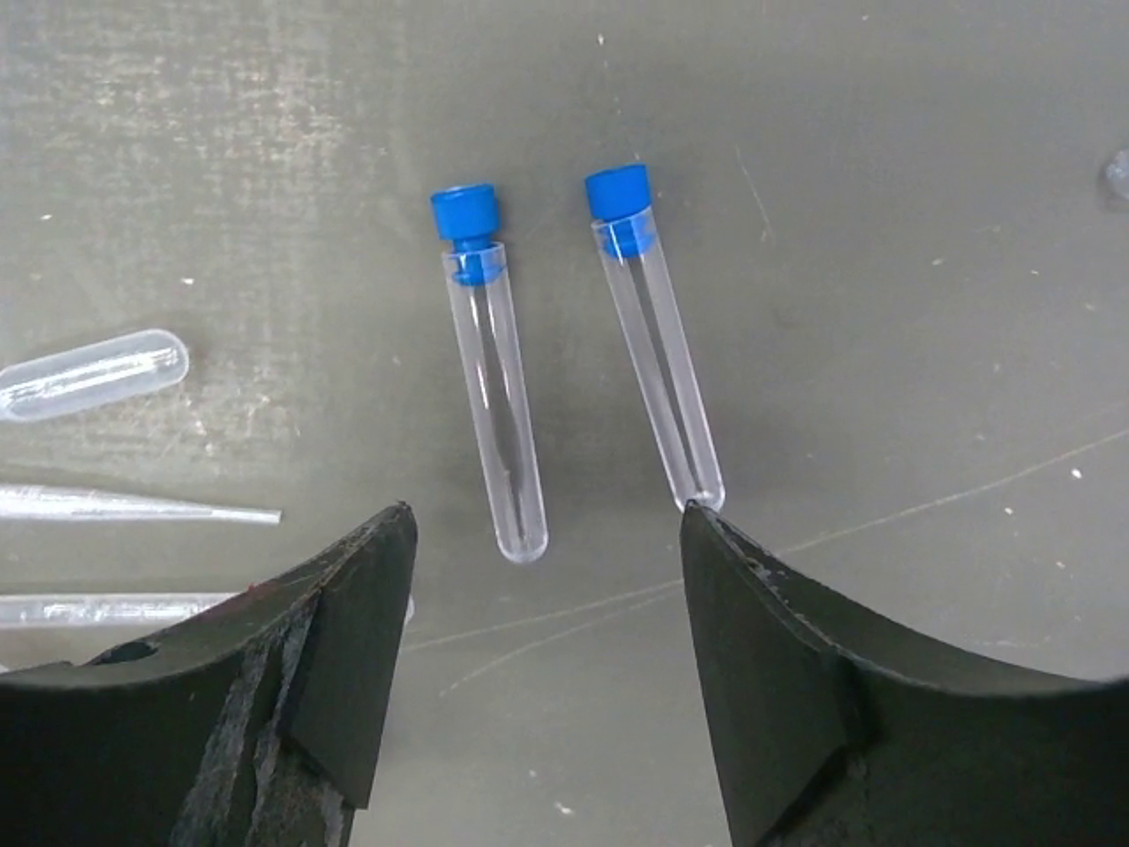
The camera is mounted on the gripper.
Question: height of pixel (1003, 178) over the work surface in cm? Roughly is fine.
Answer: It's 0 centimeters up.

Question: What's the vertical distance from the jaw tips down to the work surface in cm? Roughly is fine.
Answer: I'd estimate 2 centimeters.

